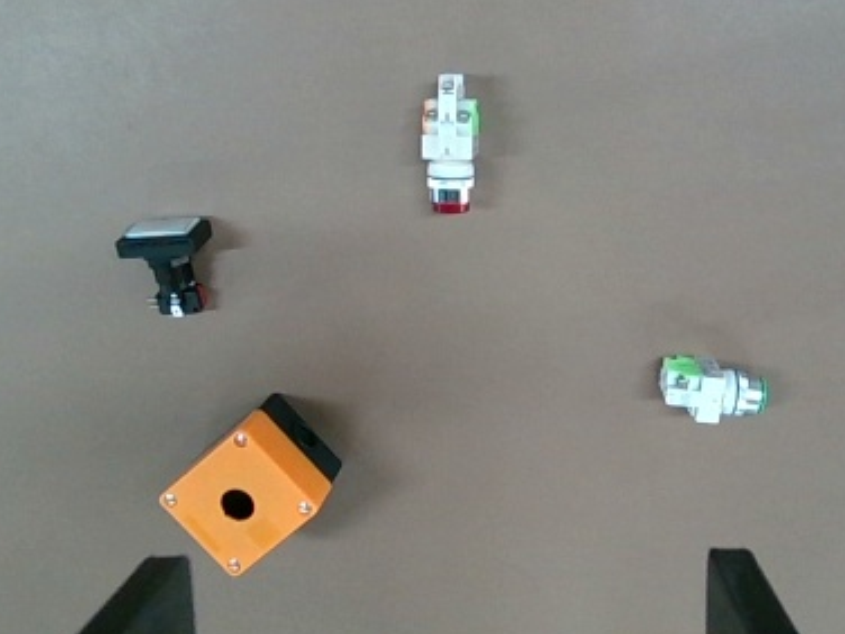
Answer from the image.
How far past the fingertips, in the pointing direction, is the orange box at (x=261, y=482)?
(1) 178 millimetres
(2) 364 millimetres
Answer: 2
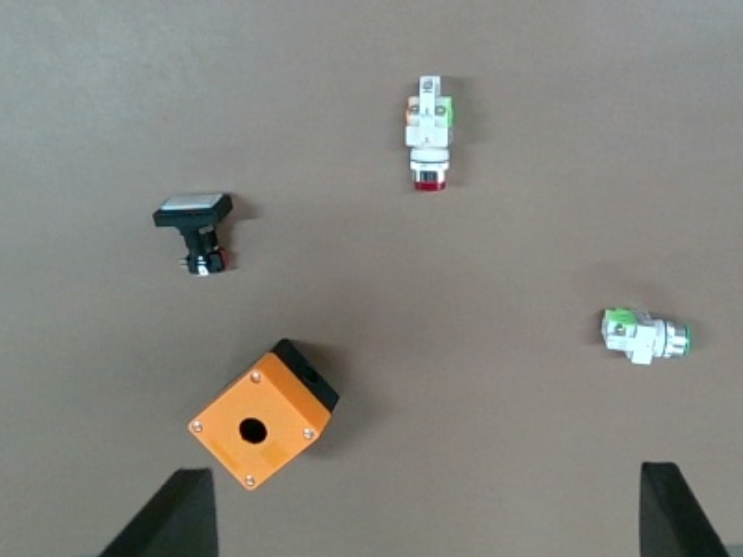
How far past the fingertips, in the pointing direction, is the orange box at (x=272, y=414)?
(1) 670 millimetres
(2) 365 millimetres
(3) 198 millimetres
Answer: 2
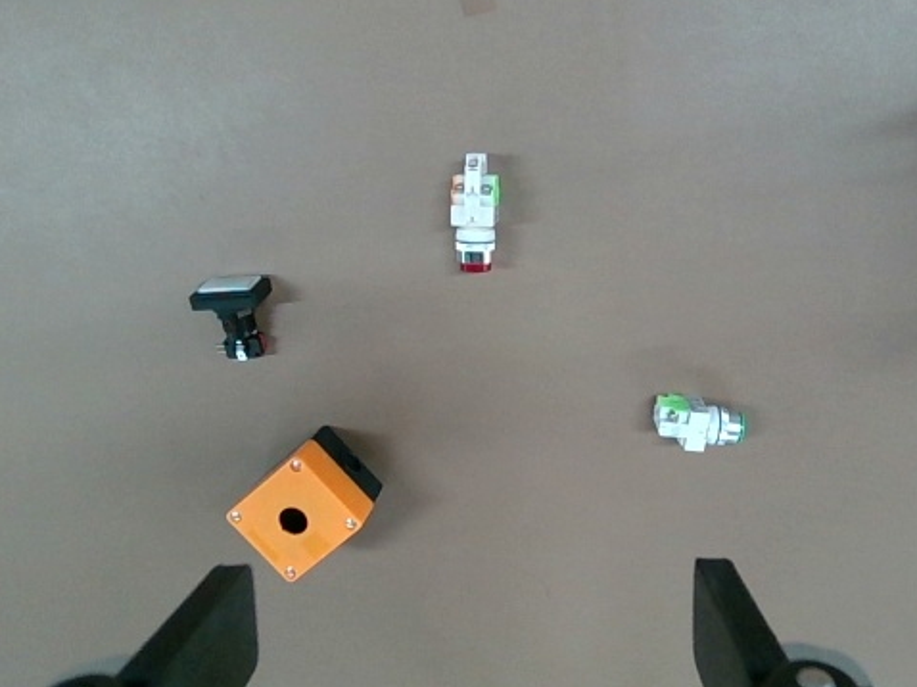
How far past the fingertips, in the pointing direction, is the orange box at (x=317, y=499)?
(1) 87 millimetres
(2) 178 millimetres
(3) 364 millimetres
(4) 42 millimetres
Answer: 3
